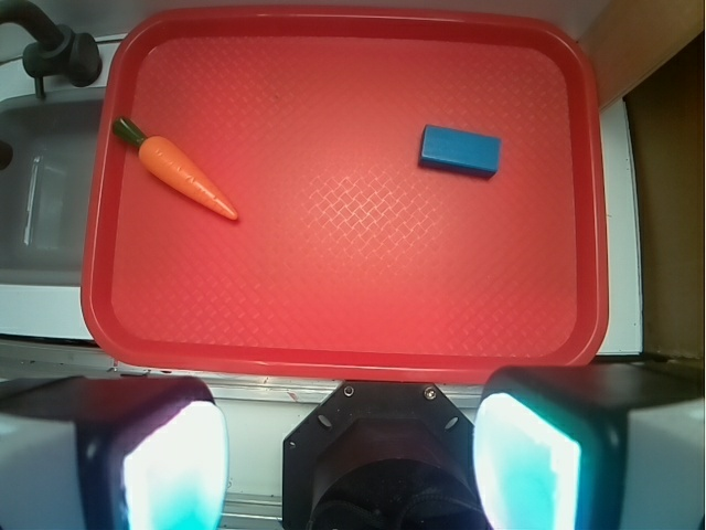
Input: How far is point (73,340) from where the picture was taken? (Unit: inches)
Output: 12
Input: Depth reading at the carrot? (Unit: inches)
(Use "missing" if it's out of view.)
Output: 11
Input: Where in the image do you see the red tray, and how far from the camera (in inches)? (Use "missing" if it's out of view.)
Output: (353,356), 11 in
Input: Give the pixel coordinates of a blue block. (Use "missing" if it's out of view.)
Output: (460,150)
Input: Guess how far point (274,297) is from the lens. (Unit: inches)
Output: 11
